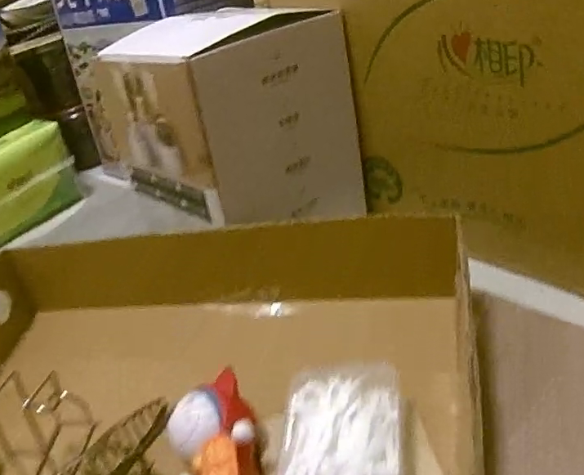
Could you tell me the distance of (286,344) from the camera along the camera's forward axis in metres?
0.39

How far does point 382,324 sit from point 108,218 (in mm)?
335

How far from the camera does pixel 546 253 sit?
39.2cm

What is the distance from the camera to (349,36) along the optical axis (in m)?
0.43

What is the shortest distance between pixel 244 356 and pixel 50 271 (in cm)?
17.4

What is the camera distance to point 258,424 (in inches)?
11.51

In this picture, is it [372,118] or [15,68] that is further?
[15,68]

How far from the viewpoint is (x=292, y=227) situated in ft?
1.29

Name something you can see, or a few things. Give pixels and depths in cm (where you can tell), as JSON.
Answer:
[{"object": "cardboard tray", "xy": [202, 265], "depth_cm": 41.9}, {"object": "small cat figurine", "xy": [215, 449], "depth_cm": 27.2}, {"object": "gold wire rack", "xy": [55, 428]}]

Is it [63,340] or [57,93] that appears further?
[57,93]

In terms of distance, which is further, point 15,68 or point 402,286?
point 15,68

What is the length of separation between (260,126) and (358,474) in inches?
9.24

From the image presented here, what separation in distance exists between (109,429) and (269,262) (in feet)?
0.49

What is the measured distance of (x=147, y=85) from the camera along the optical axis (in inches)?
15.30

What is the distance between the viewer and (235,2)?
0.52 m

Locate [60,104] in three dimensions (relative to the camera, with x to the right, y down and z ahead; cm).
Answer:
(-28.1, -17.3, 70.8)

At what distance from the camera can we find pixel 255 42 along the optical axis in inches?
14.84

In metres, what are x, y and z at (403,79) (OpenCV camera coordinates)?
(0.076, -0.111, 0.412)
